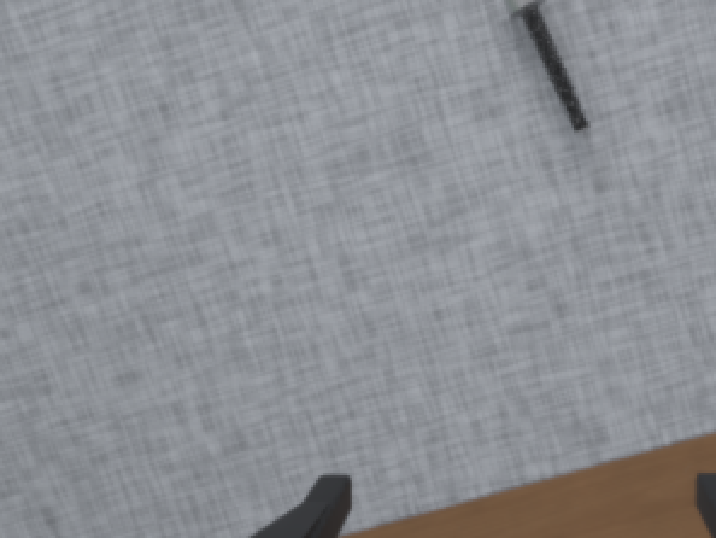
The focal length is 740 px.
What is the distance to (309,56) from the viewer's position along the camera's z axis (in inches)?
11.65

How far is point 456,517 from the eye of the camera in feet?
3.932

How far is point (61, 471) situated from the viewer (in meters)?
0.341

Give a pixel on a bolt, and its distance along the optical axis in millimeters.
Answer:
(546,47), 264 millimeters

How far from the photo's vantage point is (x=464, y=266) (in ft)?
0.958

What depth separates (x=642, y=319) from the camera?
27.8 cm

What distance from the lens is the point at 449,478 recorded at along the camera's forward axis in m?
0.304

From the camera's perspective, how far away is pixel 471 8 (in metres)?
0.279

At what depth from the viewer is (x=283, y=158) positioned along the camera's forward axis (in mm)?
303
